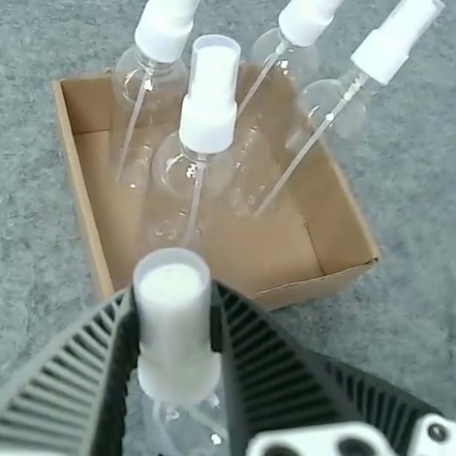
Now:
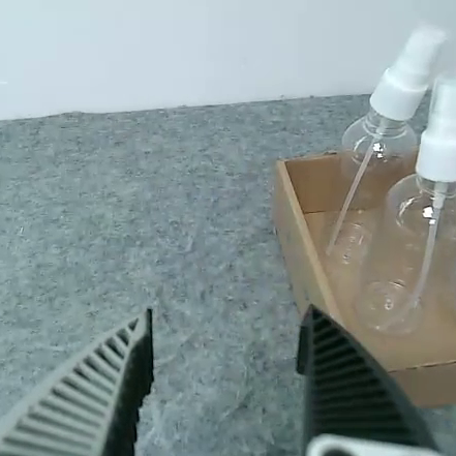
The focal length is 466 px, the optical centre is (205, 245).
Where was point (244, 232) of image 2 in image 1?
[27, 155]
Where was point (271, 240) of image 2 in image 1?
[57, 165]
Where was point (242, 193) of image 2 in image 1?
[25, 104]
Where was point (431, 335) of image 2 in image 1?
[209, 260]
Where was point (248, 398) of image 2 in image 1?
[30, 345]
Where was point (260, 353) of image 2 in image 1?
[42, 296]
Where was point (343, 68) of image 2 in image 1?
out of view
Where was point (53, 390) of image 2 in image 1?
on the gripper
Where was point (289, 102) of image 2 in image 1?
out of view
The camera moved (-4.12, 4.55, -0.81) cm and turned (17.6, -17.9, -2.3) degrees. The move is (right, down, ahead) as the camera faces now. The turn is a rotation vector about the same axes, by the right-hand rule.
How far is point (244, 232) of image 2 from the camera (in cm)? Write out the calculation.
Same point in image 1: (27, 155)
Lens distortion: small
Without the rotation = (27, 155) rotated by (-17.6, 17.9, 2.3) degrees = (183, 298)
Shift in y = 298 - 232 = 66 px
Pixels from centre = 298 - 245 = 53 px
Depth = (focal length * move down - pixels from centre * move ahead) / shift = (466 * 4.55 - 53 * (-0.81)) / 66 = (2120.3 - (-42.93)) / 66 = 2163.23 / 66 = 32.8 cm
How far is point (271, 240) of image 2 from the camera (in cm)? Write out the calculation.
Same point in image 1: (57, 165)
Lens distortion: small
Without the rotation = (57, 165) rotated by (-17.6, 17.9, 2.3) degrees = (209, 308)
Shift in y = 308 - 240 = 68 px
Pixels from centre = 308 - 245 = 63 px
Depth = (focal length * move down - pixels from centre * move ahead) / shift = (466 * 4.55 - 63 * (-0.81)) / 68 = (2120.3 - (-51.03)) / 68 = 2171.33 / 68 = 31.9 cm
